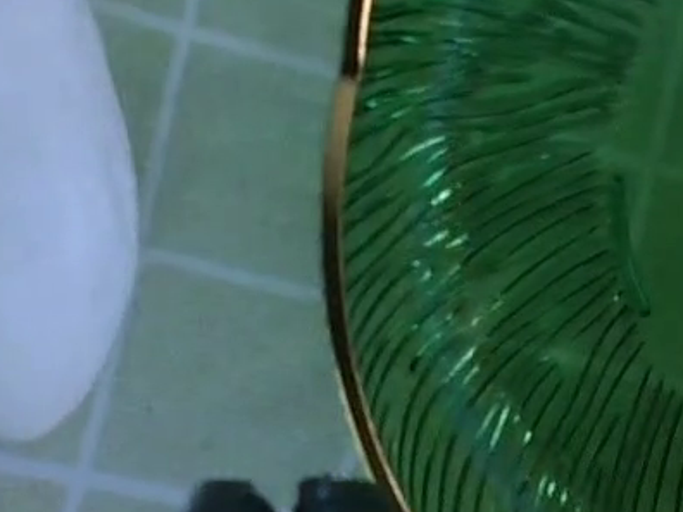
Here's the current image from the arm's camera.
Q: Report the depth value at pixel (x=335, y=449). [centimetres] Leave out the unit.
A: 29
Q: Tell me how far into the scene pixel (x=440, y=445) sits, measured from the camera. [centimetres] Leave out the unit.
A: 27
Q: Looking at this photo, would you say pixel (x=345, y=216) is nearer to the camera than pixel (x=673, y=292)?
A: yes
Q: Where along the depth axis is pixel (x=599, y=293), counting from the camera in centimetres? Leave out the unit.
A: 30
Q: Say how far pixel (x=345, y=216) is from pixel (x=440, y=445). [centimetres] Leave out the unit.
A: 5
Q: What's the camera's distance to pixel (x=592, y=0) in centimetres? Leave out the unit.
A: 30
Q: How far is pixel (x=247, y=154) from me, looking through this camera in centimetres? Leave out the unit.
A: 28
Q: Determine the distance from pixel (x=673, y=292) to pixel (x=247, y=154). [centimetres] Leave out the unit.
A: 9
